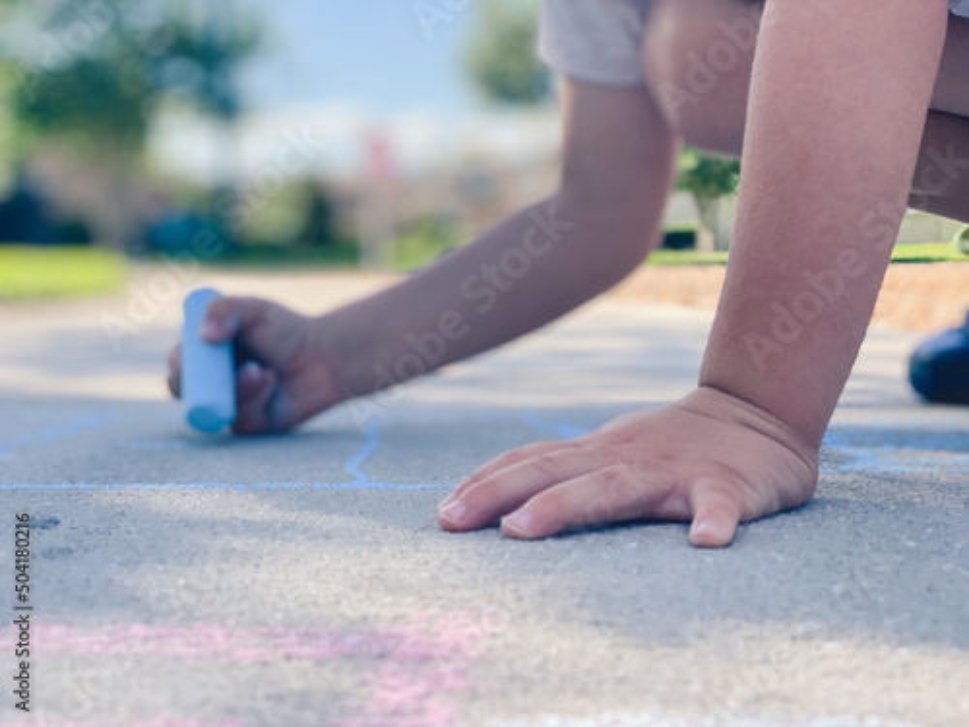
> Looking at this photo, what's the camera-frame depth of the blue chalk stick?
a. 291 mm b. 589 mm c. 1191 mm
c
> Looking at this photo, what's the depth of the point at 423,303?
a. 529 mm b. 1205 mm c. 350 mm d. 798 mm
b
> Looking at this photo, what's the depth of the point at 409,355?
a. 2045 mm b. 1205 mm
b
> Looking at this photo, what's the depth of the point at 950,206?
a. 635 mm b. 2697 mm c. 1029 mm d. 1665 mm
c
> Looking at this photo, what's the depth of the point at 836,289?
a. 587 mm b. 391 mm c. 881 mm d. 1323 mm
c
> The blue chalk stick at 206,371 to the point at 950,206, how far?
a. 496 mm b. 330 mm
a
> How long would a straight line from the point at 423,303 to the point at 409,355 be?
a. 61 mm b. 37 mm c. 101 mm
b
